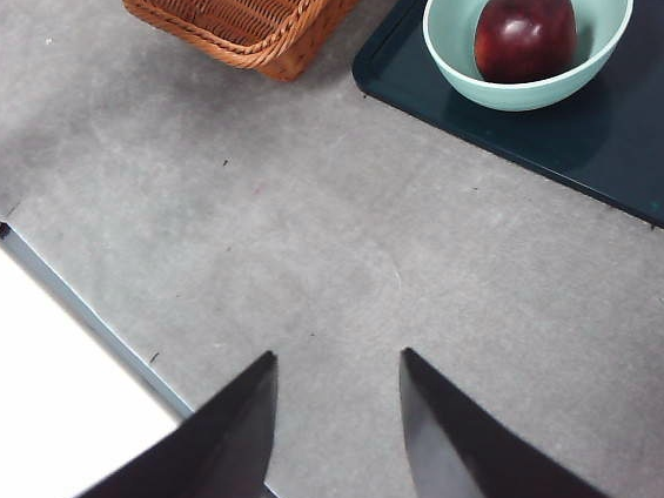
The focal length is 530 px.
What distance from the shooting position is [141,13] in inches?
17.16

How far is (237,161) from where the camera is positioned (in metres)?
0.421

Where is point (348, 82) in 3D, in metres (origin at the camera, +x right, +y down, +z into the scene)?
(0.013, -0.131, 0.416)

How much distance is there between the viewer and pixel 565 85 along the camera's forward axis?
0.297 metres

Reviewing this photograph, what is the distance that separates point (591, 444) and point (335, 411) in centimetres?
14.0

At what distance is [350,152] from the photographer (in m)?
0.390

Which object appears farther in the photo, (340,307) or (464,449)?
(340,307)

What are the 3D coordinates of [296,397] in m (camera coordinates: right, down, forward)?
(-0.022, 0.093, 0.333)

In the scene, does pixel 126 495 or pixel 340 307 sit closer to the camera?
pixel 126 495

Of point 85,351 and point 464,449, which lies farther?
point 85,351

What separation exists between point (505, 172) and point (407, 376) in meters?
0.269

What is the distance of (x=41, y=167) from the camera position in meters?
0.493

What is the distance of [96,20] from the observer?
21.77 inches

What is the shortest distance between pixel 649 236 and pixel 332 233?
19.3 cm

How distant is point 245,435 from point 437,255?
26.2 centimetres

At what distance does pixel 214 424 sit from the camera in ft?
0.289

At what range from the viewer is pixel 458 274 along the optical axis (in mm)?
330
